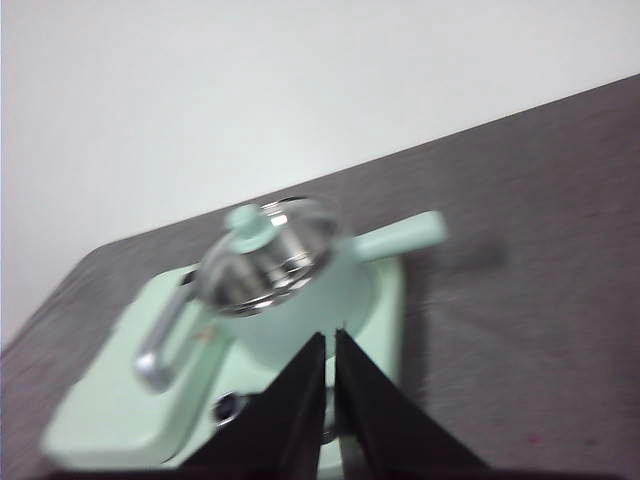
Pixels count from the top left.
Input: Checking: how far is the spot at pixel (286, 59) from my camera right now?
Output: 28.9 inches
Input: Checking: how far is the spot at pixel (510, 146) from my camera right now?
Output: 25.5 inches
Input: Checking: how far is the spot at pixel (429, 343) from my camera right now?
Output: 17.5 inches
